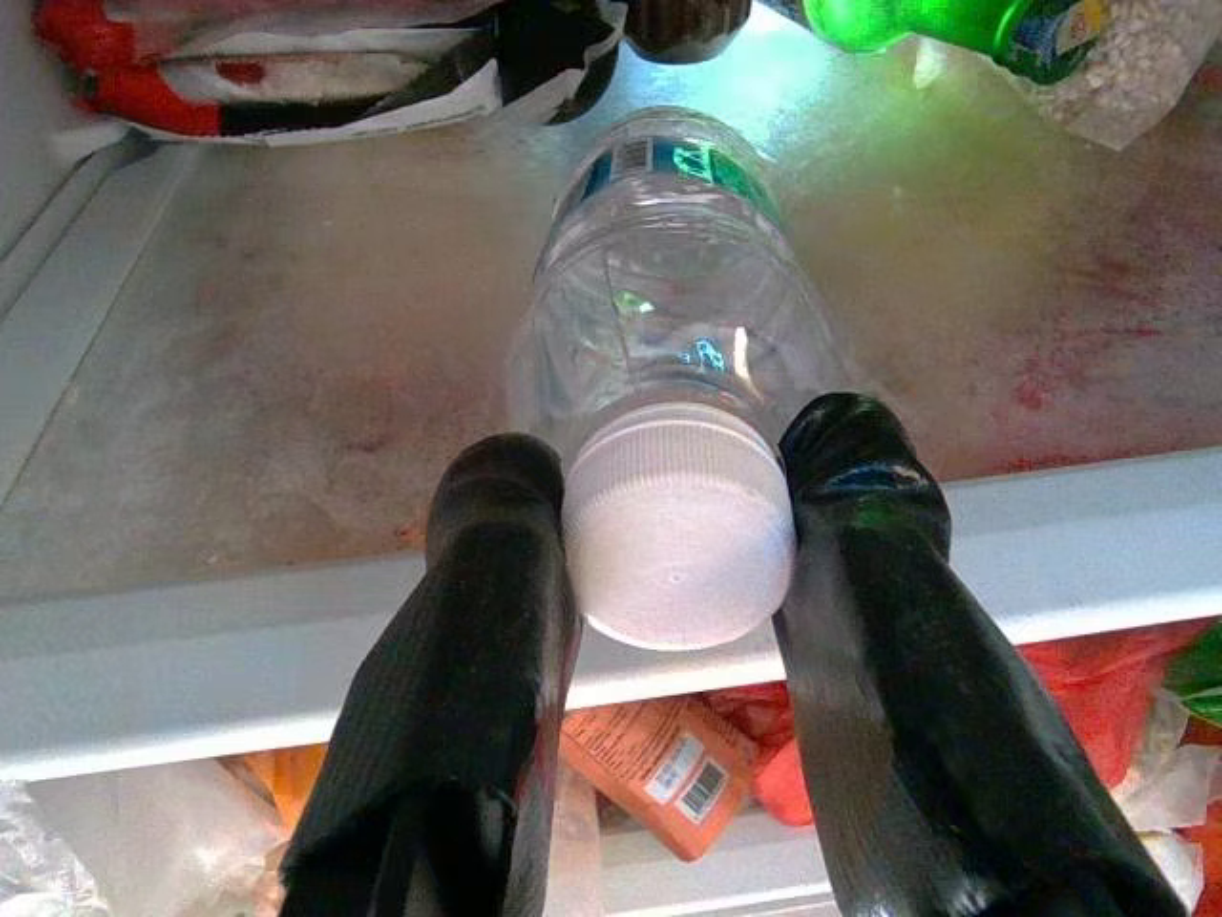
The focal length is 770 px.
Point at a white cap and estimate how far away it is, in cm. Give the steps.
Location: (676, 495)
Opposite edges: (678, 404), (678, 648)
Size in pixels = 648 - 404 = 244 px
True size ≈ 2.9 cm
Distance = focal length * true size / size in pixels = 770 * 2.9 / 244 = 9.2 cm
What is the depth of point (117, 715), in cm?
13.4
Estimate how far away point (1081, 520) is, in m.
0.147
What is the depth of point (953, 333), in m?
0.202
